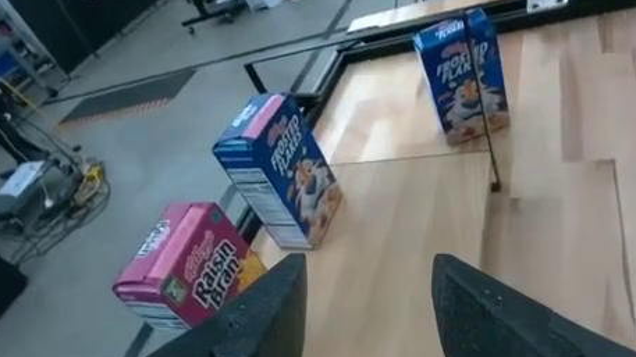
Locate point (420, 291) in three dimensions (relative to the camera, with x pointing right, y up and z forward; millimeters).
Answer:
(76, -83, 327)

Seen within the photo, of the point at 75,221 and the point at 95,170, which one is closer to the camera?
the point at 75,221

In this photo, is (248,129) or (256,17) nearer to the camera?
(248,129)

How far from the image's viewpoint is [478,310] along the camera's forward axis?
78 mm

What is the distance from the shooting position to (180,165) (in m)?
2.700

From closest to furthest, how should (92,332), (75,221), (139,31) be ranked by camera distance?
(92,332) → (75,221) → (139,31)

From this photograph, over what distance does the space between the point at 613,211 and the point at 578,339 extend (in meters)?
0.361

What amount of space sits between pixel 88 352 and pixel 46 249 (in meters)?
1.031

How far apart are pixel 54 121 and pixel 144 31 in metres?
1.695

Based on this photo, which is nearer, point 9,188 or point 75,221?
point 75,221

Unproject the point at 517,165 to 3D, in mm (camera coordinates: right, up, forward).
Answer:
(197, 12, 439)

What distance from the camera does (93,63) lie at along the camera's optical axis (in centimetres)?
534.6

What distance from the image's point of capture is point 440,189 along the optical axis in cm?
39.5

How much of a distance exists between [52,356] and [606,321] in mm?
2151

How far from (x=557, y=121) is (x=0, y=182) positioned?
3.933 m

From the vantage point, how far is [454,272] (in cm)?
9.1

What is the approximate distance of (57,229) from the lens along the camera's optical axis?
269.9cm

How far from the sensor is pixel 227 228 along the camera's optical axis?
0.989 ft

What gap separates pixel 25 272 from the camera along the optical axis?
2.486 m

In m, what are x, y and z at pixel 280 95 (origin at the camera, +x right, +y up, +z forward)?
(-0.030, 0.068, 0.373)

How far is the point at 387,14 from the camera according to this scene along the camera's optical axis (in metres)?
0.837

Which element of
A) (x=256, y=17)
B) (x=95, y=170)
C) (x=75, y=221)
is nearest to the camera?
(x=75, y=221)

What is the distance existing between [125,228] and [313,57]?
1.619m
